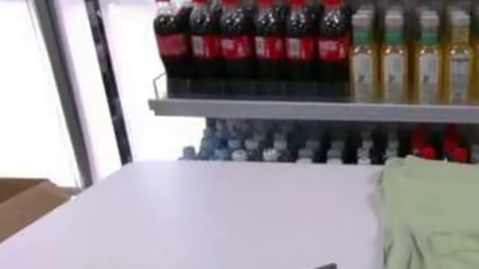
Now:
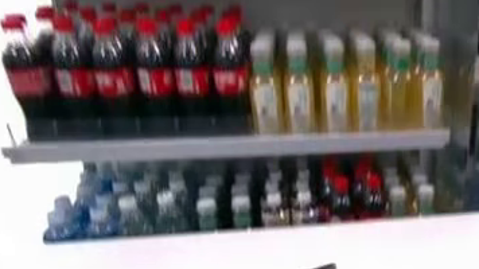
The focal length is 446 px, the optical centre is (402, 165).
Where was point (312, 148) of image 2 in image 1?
[403, 117]
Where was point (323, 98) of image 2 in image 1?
[416, 69]
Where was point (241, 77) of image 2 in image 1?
[342, 46]
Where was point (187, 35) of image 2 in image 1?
[298, 7]
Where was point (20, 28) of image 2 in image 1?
[168, 0]
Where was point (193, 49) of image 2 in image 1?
[302, 19]
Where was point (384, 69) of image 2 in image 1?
[477, 43]
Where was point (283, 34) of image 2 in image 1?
[382, 7]
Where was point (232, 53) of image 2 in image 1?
[335, 23]
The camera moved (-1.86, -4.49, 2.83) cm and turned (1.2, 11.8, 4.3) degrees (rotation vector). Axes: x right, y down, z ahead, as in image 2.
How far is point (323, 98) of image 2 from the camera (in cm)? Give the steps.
Same point in image 1: (416, 69)
Lens distortion: small
Corrected for the turn = (416, 69) rotated by (-1.2, -11.8, -4.3) degrees = (317, 80)
Parallax in y = 80 - 98 = -18 px
Pixels from centre = 80 - 165 = -85 px
Depth = (focal length · move down - pixels from centre · move ahead) / parallax = (446 · (-4.49) - (-85) · 2.83) / (-18) = (-2002.54 - (-240.55)) / (-18) = -1761.99 / (-18) = 97.9 cm
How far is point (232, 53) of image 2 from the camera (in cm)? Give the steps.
Same point in image 1: (335, 23)
Lens distortion: small
Corrected for the turn = (335, 23) rotated by (-1.2, -11.8, -4.3) degrees = (227, 35)
Parallax in y = 35 - 53 = -18 px
Pixels from centre = 35 - 165 = -130 px
Depth = (focal length · move down - pixels from centre · move ahead) / parallax = (446 · (-4.49) - (-130) · 2.83) / (-18) = (-2002.54 - (-367.9)) / (-18) = -1634.64 / (-18) = 90.8 cm
